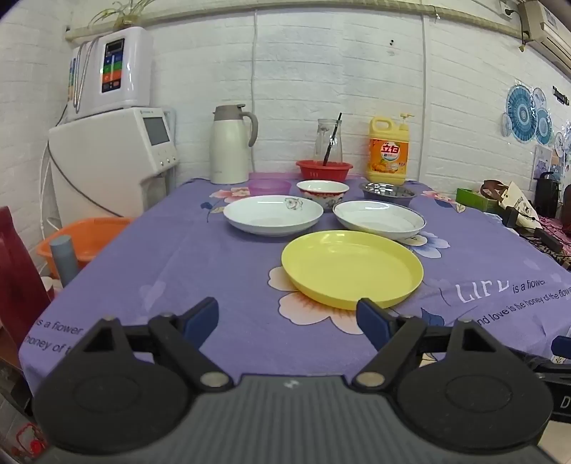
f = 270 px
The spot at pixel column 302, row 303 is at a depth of 11.0 in.
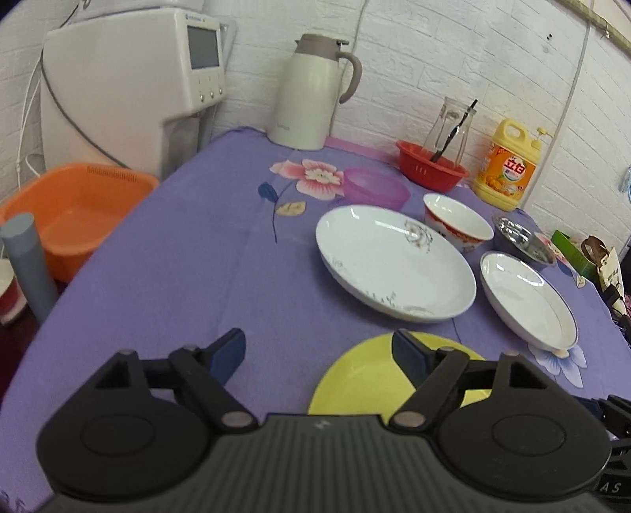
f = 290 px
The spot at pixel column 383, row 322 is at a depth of 10.0 in.
